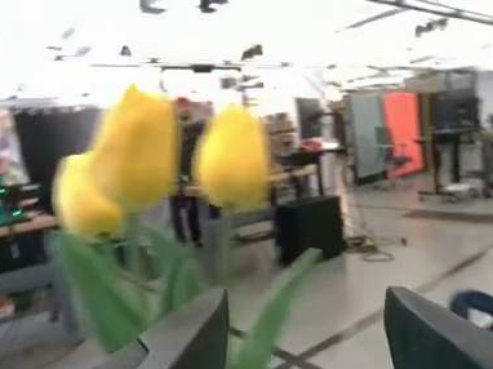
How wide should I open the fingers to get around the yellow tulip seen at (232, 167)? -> About 3.3 centimetres
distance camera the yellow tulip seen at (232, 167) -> About 18.0 centimetres
